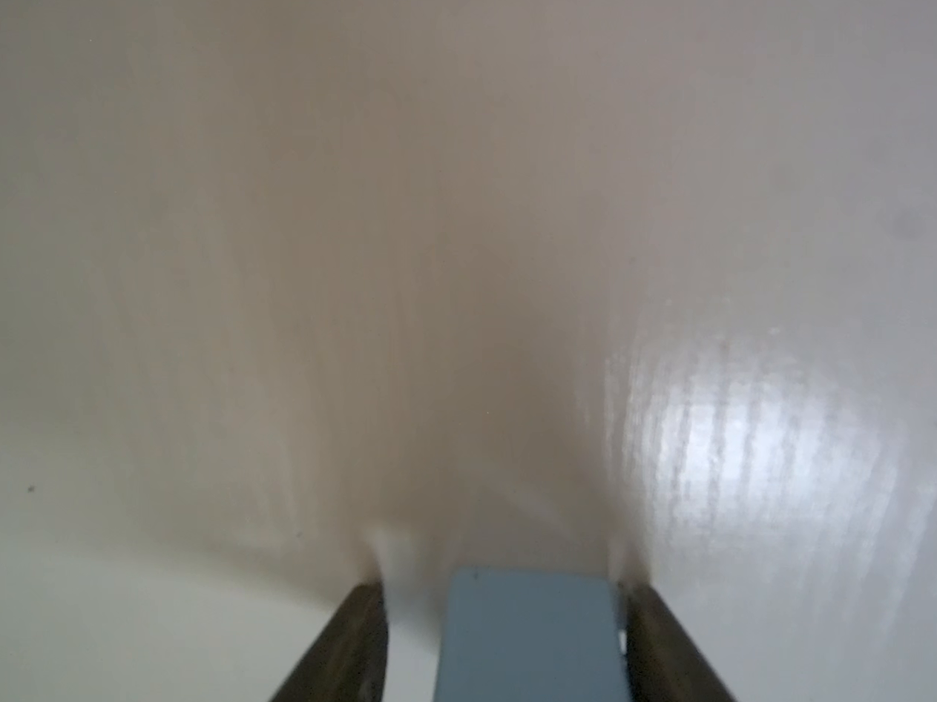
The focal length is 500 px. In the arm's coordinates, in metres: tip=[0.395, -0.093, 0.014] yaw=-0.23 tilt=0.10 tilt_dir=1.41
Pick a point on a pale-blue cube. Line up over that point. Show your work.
Pale-blue cube: at (534, 674)
Where the gripper would land: (504, 604)
Error right in the image ≈ 0.005 m
Error up in the image ≈ 0.009 m, after correcting for the viewing angle (in raw pixels, the point is below the landing spot)
Image right, in the arm's axes = (cos(yaw), sin(yaw)) = (cos(-0.23), sin(-0.23)) = (0.974, -0.228)
Image up, in the arm's axes = (-sin(yaw), cos(yaw)) = (0.228, 0.974)
Move = error right × image right + error up × image up = 0.005 × (0.974, -0.228) + 0.009 × (0.228, 0.974) = (0.007, 0.008) m
Target = tip + move = (0.395, -0.093) + (0.007, 0.008) = (0.402, -0.085) m
Length of the move = √(0.007² + 0.008²) = 0.011 m
Lined up before moving (within 0.02 m)? 0.011 < 0.02, so yes
